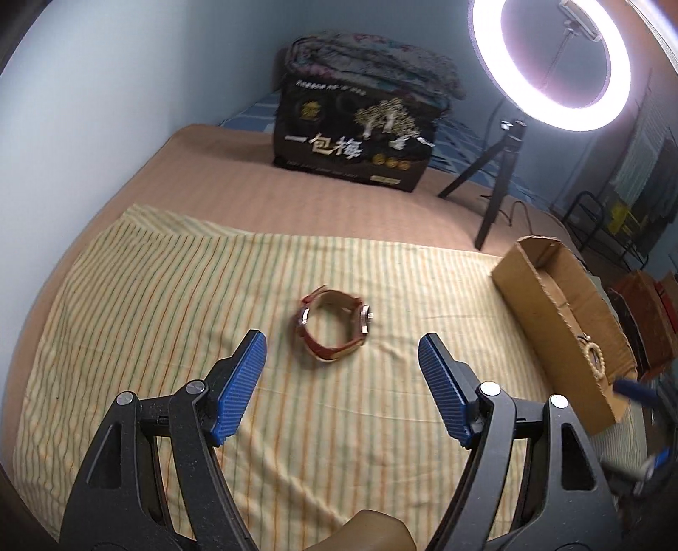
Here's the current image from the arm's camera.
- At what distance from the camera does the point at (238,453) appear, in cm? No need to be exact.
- The point at (238,453) sits about 13 cm away.
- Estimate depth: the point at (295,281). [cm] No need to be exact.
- About 24 cm from the camera.
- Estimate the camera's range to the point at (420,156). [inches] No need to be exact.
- 14 in, roughly.
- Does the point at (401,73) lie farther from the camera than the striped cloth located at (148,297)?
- Yep.
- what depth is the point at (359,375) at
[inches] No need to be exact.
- Estimated at 8 in.
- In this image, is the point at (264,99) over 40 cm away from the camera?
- Yep.
